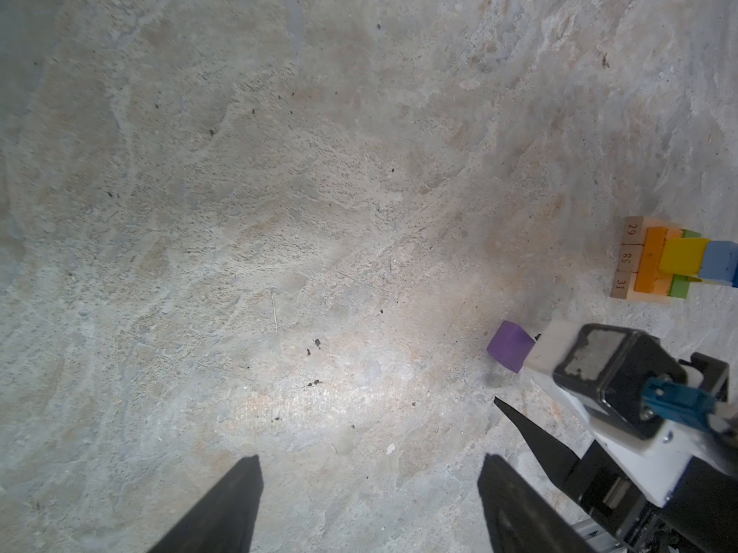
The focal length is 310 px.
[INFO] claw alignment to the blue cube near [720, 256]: 28.1 cm right, 0.3 cm up
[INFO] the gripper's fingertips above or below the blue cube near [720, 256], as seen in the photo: below
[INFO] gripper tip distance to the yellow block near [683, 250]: 33.5 cm
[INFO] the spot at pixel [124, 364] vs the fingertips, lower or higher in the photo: higher
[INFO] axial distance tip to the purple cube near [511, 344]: 14.6 cm
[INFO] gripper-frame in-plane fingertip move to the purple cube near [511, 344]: 11.8 cm right, 6.0 cm down
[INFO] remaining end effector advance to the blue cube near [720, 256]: 16.8 cm
